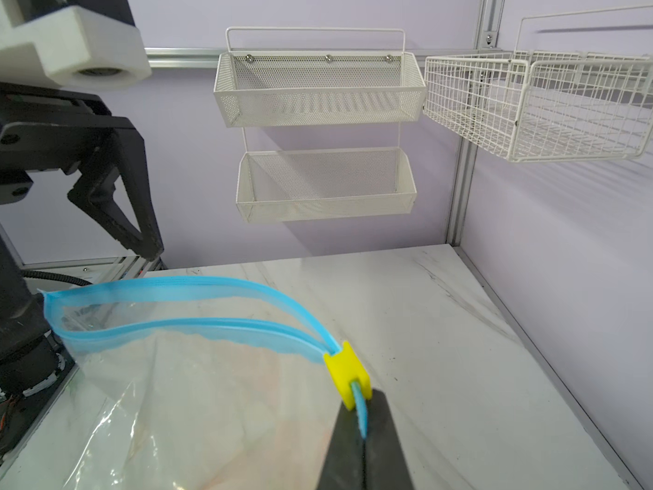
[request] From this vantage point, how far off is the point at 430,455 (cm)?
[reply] 38.0
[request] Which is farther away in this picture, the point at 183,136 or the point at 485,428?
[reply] point at 183,136
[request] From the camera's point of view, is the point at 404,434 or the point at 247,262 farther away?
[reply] point at 247,262
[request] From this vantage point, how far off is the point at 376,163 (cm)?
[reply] 65.6
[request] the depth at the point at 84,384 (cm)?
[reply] 50.6
